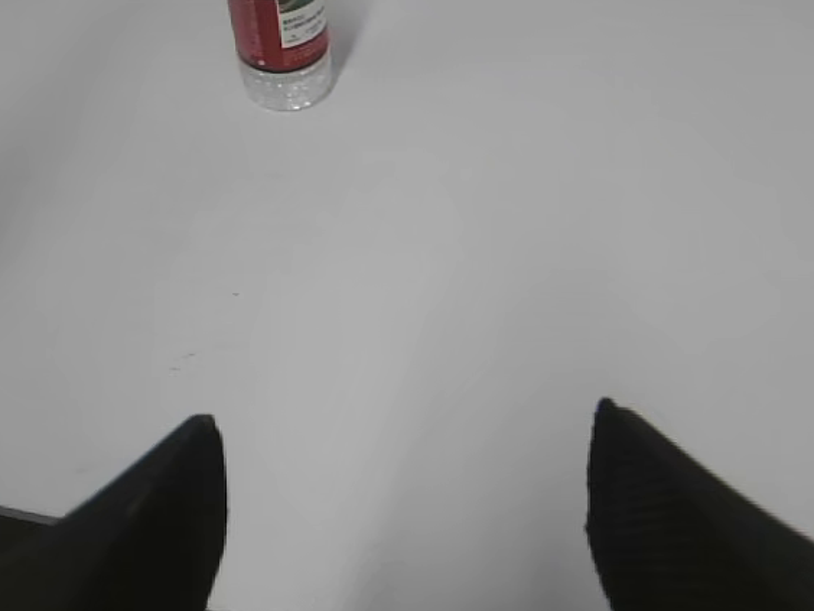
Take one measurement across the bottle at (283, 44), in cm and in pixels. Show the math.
Actual size ≈ 5.8 cm
Endpoints: (237, 49), (328, 41)
Size in the image = √((328 − 237)² + (49 − 41)²) = 91 px
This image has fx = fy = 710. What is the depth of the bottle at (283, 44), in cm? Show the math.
Distance = focal length × actual size ÷ size in the image = 710 × 5.8 ÷ 91 = 45.3 cm
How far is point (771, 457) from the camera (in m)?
0.353
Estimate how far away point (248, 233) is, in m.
0.426
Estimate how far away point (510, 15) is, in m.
0.566
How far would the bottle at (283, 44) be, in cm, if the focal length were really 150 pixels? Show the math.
Distance = focal length × actual size ÷ size in the image = 150 × 5.8 ÷ 91 = 9.6 cm
